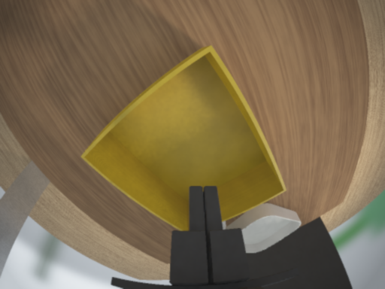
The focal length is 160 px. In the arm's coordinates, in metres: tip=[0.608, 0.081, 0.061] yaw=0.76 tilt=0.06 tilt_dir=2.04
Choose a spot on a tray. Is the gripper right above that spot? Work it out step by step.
Tray: pixel (265, 226)
Where the gripper would land: (195, 130)
Error right in the image ≈ 0.221 m
Error up in the image ≈ -0.320 m
Image right, in the arm's axes = (cos(yaw), sin(yaw)) = (cos(0.76), sin(0.76)) = (0.725, 0.689)
Image up, in the arm's axes = (-sin(yaw), cos(yaw)) = (-0.689, 0.725)
Move = error right × image right + error up × image up = 0.221 × (0.725, 0.689) + (-0.320) × (-0.689, 0.725) = (0.381, -0.080) m
Goal = tip + move = (0.608, 0.081) + (0.381, -0.080) = (0.989, 0.001) m
Distance to move = √(0.381² + (-0.080)²) = 0.389 m
Lined up (within 0.02 m)? 0.389 ≥ 0.02, so no
